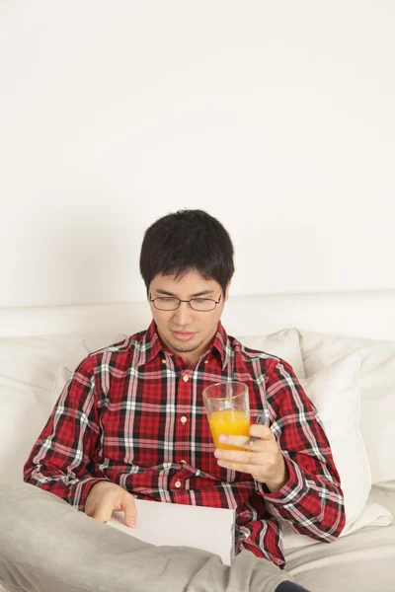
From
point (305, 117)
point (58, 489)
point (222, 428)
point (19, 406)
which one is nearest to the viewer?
point (222, 428)

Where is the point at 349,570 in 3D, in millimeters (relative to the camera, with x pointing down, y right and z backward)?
(656, 362, -1532)

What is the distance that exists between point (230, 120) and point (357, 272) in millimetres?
745

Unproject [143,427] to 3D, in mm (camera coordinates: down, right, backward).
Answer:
(360, -147, -1755)

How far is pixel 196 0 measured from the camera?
2.31m

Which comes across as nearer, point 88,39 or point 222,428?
point 222,428

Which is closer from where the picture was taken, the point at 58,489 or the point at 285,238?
the point at 58,489

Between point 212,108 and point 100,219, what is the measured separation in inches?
22.9

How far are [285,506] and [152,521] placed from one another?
1.06ft

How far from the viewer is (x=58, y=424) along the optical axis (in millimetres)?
1731

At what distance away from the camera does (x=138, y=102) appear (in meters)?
2.33

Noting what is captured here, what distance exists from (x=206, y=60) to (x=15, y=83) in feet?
2.28

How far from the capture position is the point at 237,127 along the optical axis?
2367 millimetres

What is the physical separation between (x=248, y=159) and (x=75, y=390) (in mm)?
1099

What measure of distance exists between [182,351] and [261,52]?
1.22 metres

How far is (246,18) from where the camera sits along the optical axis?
7.65 ft

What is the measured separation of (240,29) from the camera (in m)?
2.33

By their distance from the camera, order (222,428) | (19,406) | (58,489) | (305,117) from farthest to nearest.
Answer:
1. (305,117)
2. (19,406)
3. (58,489)
4. (222,428)

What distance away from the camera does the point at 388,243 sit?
244 centimetres

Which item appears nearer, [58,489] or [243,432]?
[243,432]

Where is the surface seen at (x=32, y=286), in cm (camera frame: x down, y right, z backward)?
(-3, -61, -238)

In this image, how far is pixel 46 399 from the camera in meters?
2.01

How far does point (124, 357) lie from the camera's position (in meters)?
1.86
